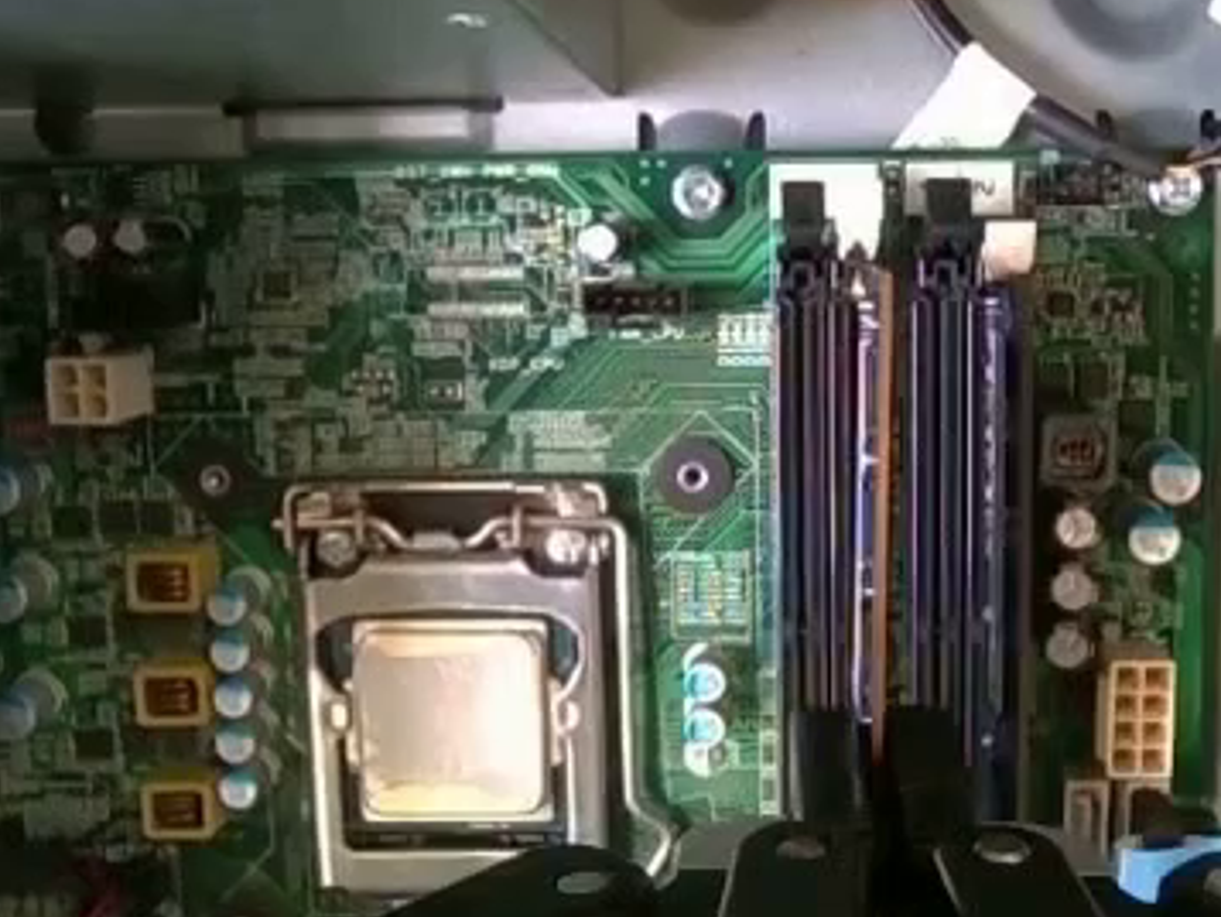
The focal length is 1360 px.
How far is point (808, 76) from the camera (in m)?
0.21
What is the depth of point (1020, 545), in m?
0.20
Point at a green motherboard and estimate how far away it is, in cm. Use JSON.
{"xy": [265, 545], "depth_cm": 21.1}
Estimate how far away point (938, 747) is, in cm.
14.9
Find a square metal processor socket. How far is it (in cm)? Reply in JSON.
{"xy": [446, 744], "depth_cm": 21.1}
